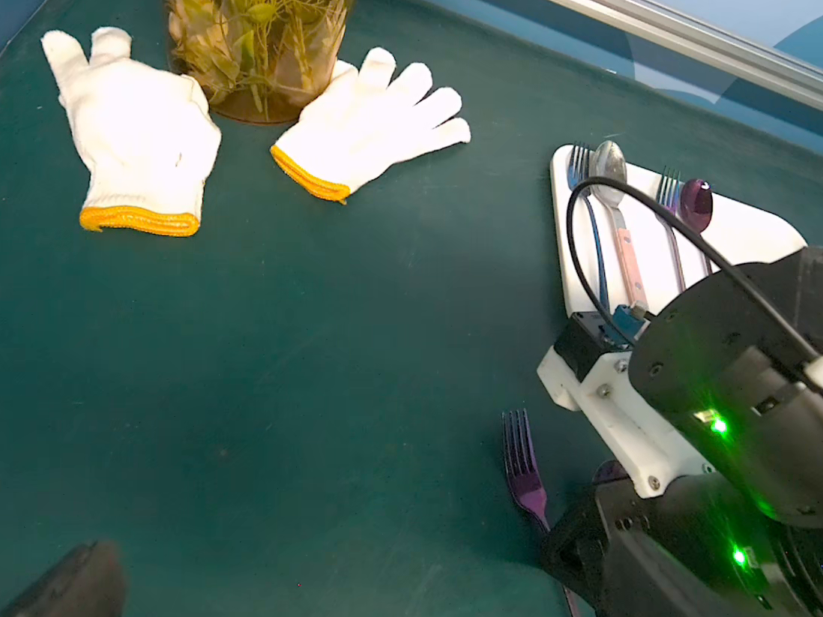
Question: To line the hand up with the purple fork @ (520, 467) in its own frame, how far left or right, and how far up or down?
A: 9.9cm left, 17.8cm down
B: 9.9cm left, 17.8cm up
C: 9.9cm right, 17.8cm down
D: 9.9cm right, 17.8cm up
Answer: C

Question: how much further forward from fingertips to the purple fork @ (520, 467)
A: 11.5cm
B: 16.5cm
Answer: B

